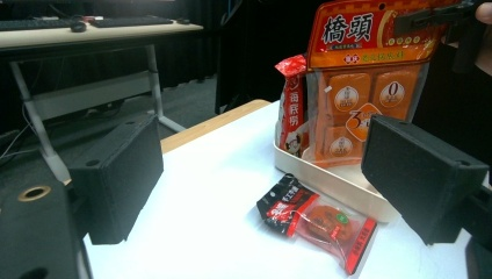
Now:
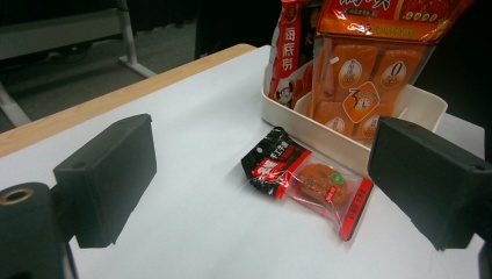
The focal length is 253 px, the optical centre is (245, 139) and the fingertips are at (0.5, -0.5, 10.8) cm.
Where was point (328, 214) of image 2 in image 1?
[335, 251]
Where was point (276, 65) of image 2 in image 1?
[284, 122]
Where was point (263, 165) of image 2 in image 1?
[276, 207]
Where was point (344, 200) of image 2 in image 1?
[348, 238]
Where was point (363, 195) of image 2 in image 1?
[367, 234]
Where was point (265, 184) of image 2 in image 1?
[277, 223]
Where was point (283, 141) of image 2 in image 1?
[294, 186]
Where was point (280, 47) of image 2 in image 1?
[286, 107]
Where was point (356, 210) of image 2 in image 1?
[360, 247]
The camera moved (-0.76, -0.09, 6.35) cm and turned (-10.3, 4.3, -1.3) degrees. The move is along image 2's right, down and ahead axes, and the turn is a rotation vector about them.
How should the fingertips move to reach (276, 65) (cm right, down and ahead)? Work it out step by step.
In image 1: (284, 122)
Lens distortion: small
Corrected for the turn = (284, 122) rotated by (10.3, -4.3, 1.3) degrees = (266, 76)
Parallax in y = 76 - 65 = 11 px
Pixels from centre = 76 - 139 = -63 px
Depth = (focal length × move down - pixels from centre × move ahead) / parallax = (253 × (-0.09) - (-63) × 6.35) / 11 = (-22.77 - (-400.05)) / 11 = 377.28 / 11 = 34.3 cm
Right of the camera = (x - centre x) × depth / focal length = (276 - 245) × 34.3 / 253 = 4.2 cm
Down from the camera = (y - centre y) × depth / focal length = (65 - 139) × 34.3 / 253 = -10.0 cm
Offset = (right, down, depth) - fingertips = (4.2, -10.0, 34.3) - (0.5, -0.5, 10.8) = (3.7, -9.5, 23.5) cm
Would closing now pinch that exact spot? no
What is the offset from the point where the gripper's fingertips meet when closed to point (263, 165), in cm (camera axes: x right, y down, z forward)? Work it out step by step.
In image 1: (276, 207)
Lens distortion: small
Corrected for the turn = (276, 207) rotated by (10.3, -4.3, 1.3) degrees = (255, 160)
Parallax in x = 255 - 263 = -8 px, too small to triangulate
Depth by eye ≈ 32.6 cm
Right of the camera = (x - centre x) × depth / focal length = (263 - 245) × 32.6 / 253 = 2.3 cm
Down from the camera = (y - centre y) × depth / focal length = (165 - 139) × 32.6 / 253 = 3.4 cm
Offset = (right, down, depth) - fingertips = (2.3, 3.4, 32.6) - (0.5, -0.5, 10.8) = (1.8, 3.9, 21.8) cm
Would closing now pinch that exact spot? no
